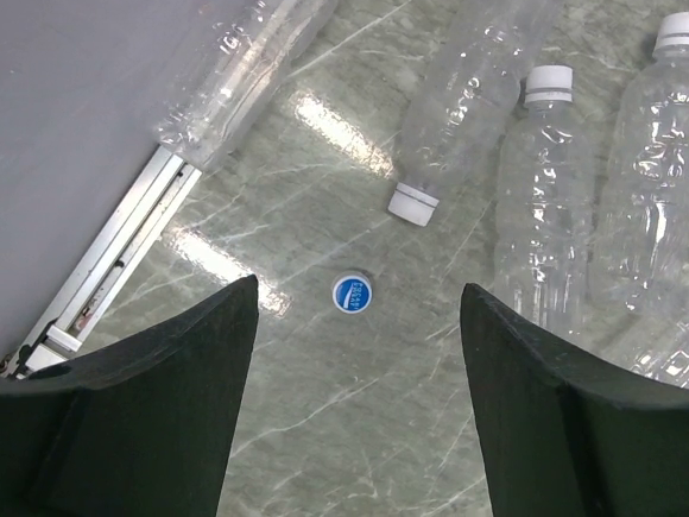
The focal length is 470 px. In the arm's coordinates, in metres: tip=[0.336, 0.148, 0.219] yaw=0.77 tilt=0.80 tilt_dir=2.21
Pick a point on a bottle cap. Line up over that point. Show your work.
Bottle cap: at (550, 82)
Spot straight below the gripper: (336, 235)
Error right in the image ≈ 0.138 m
Error up in the image ≈ 0.107 m
Image right, in the arm's axes = (cos(yaw), sin(yaw)) = (cos(0.77), sin(0.77)) = (0.718, 0.696)
Image up, in the arm's axes = (-sin(yaw), cos(yaw)) = (-0.696, 0.718)
Move = error right * image right + error up * image up = 0.138 * (0.718, 0.696) + 0.107 * (-0.696, 0.718) = (0.025, 0.173) m
Target = tip + move = (0.336, 0.148) + (0.025, 0.173) = (0.361, 0.321) m
Length of the move = sqrt(0.025^2 + 0.173^2) = 0.175 m
Lined up before the move (within 0.02 m)? 0.175 >= 0.02, so no
